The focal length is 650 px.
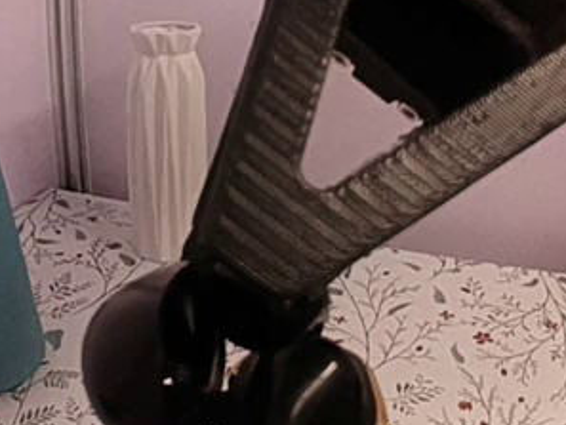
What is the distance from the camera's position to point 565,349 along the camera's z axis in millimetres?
551

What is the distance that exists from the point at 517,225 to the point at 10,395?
56.6 cm

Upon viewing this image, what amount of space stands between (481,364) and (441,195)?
0.492 m

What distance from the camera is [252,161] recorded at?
0.275ft

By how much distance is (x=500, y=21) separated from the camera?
0.096 m

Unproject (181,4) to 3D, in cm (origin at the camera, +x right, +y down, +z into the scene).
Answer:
(-12.0, -24.3, 73.4)

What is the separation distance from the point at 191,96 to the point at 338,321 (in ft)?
0.829

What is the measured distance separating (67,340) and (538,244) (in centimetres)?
52.9

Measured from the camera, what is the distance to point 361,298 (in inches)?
24.81

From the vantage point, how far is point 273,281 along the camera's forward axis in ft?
0.282

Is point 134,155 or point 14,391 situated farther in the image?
point 134,155

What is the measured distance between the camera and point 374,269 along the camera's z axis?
67.7 centimetres

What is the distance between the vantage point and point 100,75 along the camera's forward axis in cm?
80.1

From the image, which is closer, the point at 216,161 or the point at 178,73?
the point at 216,161

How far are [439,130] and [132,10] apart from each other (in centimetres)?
73.7

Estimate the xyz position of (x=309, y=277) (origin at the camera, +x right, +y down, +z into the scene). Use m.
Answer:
(0.004, 0.009, 0.086)

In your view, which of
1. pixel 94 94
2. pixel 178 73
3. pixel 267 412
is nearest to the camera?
pixel 267 412

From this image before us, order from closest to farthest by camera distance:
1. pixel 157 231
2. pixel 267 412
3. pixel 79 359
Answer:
pixel 267 412, pixel 79 359, pixel 157 231

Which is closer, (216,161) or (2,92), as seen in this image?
(216,161)

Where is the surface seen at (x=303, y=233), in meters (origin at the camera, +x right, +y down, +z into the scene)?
(0.003, 0.003, 0.085)

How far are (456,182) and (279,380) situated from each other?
3.6 centimetres

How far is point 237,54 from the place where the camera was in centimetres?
74.0

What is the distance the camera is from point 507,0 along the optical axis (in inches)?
3.63
